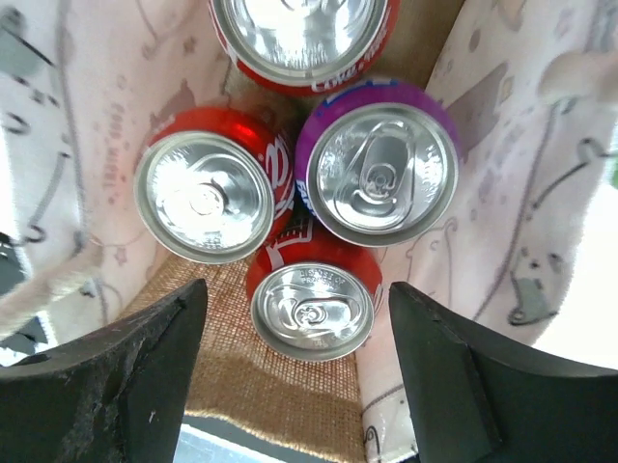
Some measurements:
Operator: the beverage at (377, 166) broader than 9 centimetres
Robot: No
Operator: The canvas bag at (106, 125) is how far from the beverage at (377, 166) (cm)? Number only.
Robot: 10.0
